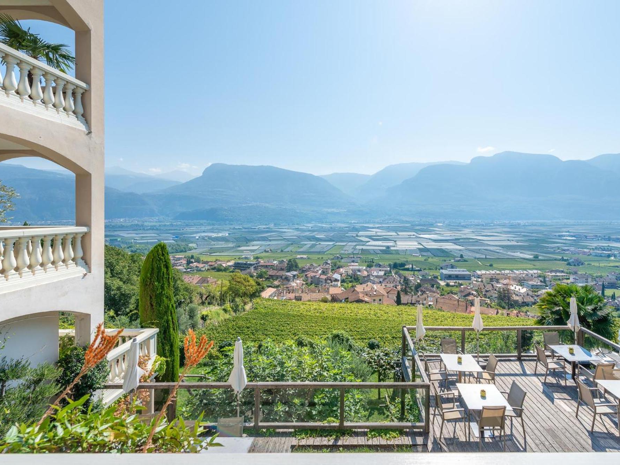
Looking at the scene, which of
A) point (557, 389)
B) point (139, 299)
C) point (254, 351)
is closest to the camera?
point (557, 389)

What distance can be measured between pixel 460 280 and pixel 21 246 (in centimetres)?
4505

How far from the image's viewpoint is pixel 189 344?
2.60 metres

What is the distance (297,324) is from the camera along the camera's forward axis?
74.8ft

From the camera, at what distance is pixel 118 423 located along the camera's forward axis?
199 cm

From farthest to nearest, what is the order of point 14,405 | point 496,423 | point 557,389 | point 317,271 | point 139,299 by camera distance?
point 317,271 > point 139,299 > point 557,389 > point 496,423 > point 14,405

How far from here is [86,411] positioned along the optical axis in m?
4.63

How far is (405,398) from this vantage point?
17.4ft

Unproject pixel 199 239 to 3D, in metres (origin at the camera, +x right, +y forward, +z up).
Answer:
(-21.63, 67.17, -1.43)

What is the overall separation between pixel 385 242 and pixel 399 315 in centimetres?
5315

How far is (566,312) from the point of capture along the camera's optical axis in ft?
30.1

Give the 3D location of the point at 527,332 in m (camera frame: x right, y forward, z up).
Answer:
(6.55, 9.83, -3.01)

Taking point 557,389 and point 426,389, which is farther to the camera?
point 557,389

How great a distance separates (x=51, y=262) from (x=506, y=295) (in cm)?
3565

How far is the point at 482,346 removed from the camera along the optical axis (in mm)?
11162

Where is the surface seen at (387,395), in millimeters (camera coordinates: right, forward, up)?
(1256, 5324, -2611)

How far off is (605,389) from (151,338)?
26.5 feet

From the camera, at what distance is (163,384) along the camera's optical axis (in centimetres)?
523

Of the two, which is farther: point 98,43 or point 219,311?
point 219,311

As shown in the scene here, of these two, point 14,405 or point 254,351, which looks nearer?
point 14,405

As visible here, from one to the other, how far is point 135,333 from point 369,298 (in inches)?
1041

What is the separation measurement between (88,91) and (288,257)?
5309 centimetres

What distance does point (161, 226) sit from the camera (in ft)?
242
